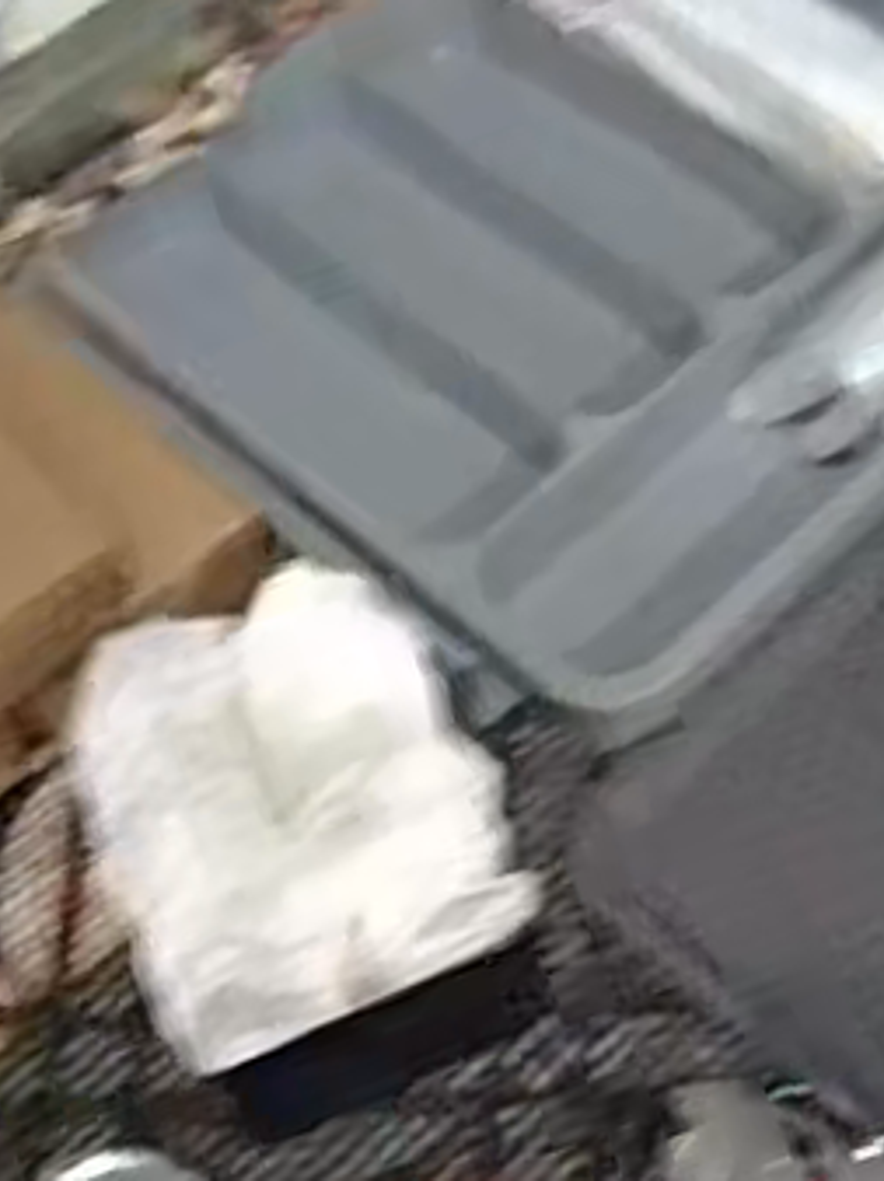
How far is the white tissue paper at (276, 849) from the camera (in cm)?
61.7
